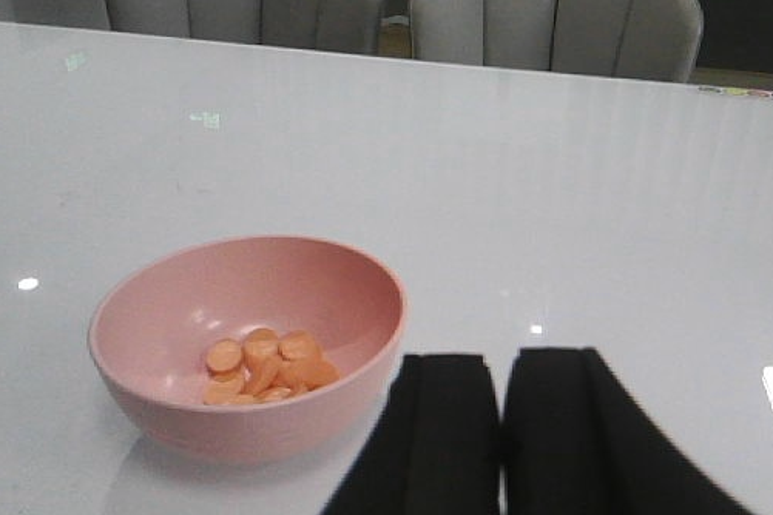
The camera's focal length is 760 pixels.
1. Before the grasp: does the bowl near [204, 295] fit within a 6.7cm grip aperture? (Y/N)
N
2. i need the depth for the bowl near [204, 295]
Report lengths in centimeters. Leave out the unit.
37.9
